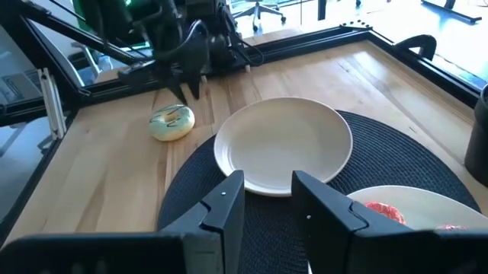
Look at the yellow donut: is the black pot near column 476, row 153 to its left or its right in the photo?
right
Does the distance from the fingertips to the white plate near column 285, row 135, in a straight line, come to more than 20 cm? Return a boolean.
true
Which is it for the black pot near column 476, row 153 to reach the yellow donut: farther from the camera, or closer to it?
farther
